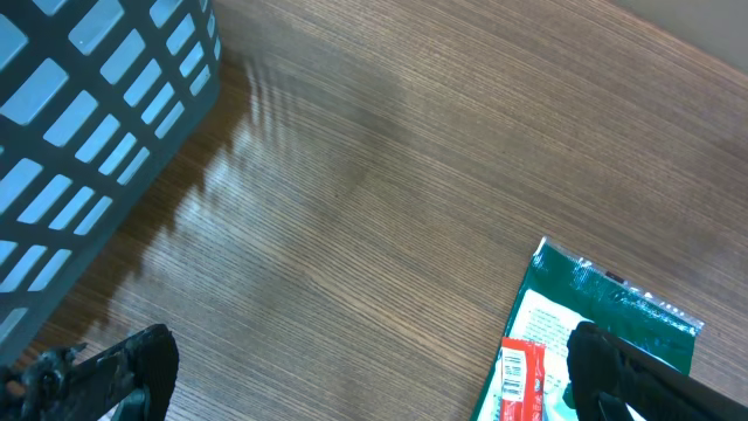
Lining my fingers up with the green package near (573,292) takes a sideways move of 6.1 inches to the right.
Lining my fingers up with the red packet near (523,368) takes a sideways move of 4.2 inches to the right.
The approach depth from the fingertips to the red packet near (523,368) is about 4.9 inches.
